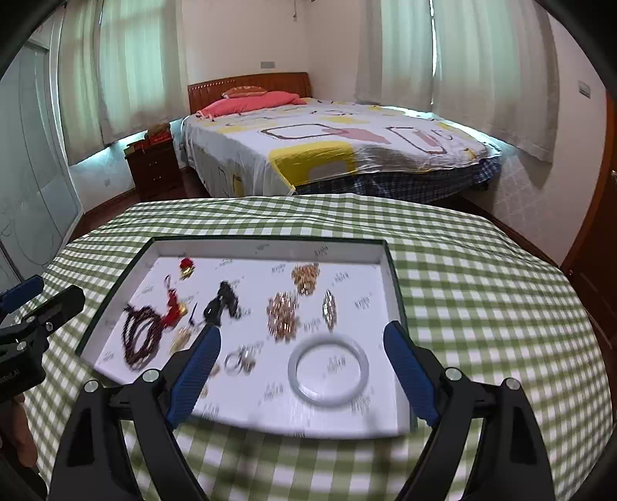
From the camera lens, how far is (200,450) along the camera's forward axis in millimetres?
133

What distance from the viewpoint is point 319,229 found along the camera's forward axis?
323mm

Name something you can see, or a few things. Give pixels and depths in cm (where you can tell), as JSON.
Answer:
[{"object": "dark red bead necklace", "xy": [141, 339]}, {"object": "pale jade bangle", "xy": [328, 372]}, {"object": "shallow white tray", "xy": [270, 245], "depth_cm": 28.7}, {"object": "red tassel charm", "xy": [174, 310], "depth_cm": 22.9}]

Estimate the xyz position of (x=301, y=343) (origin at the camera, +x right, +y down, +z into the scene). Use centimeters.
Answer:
(0.1, 7.0, 20.1)

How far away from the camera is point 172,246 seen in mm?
305

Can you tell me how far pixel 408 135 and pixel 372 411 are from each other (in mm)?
930

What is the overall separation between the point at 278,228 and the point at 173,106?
220.9 centimetres

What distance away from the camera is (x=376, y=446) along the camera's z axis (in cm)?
13.5

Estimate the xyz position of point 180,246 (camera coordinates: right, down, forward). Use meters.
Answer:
(-0.170, -0.026, 0.303)

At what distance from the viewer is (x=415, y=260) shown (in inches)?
11.10

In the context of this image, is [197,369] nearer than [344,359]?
Yes

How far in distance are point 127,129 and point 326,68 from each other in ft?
6.787

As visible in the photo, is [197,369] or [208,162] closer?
[197,369]

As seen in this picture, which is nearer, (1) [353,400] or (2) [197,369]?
(2) [197,369]

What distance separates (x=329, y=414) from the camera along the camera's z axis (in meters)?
0.158

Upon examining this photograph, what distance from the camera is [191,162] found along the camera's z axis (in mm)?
1557

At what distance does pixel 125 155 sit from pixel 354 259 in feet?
6.901

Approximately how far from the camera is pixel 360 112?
116.0 cm
